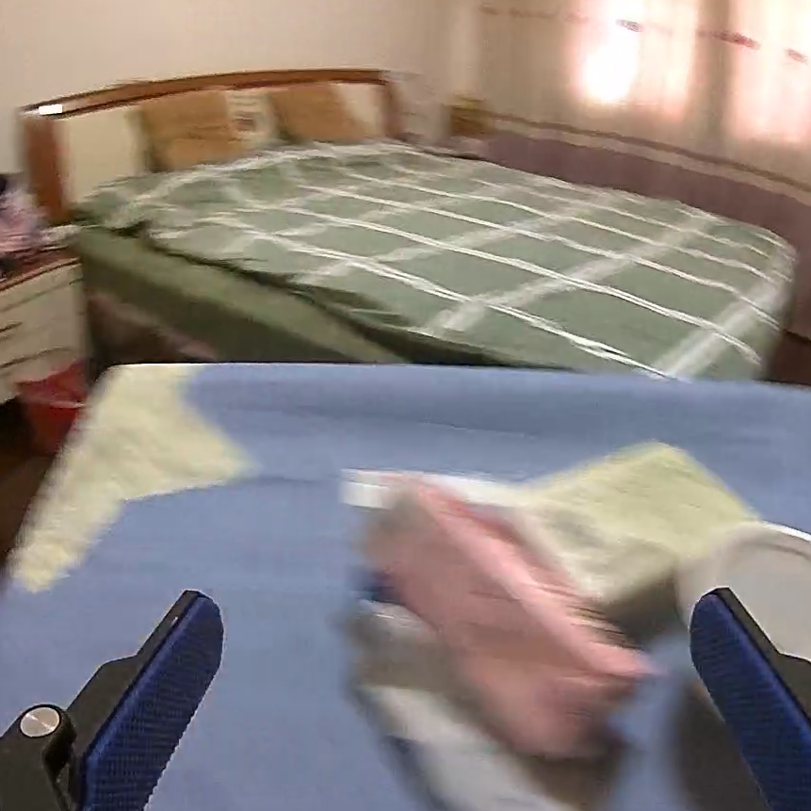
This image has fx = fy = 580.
### Compared with 0.02 meters, is the pink bag at (545, 668) wider?
A) No B) Yes
B

### Without touching the camera, which way should the pink bag at (545, 668) be moved sideways so that it's centred horizontally in the frame?
A) right B) left
B

